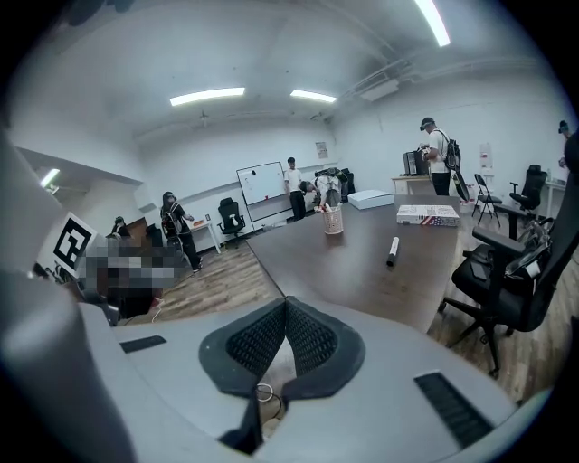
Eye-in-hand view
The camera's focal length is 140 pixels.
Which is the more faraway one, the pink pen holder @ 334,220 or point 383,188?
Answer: Point 383,188
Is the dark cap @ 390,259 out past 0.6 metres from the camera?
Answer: No
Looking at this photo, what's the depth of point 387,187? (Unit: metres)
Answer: 3.4 metres
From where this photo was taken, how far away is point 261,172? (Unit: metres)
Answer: 3.4 metres
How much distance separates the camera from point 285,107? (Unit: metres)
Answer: 3.1 metres
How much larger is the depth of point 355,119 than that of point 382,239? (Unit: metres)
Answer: 3.0 metres
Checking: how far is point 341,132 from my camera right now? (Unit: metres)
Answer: 4.0 metres
